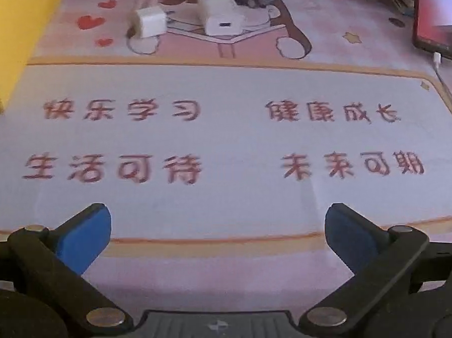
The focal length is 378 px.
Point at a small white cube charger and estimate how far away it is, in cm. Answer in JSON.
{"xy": [150, 21], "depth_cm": 38.3}
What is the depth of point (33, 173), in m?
0.257
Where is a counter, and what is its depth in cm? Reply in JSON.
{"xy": [229, 136], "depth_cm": 30.4}
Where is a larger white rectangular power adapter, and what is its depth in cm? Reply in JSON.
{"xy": [221, 14], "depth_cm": 40.0}
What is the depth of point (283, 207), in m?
0.259
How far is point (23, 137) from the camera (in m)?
0.280
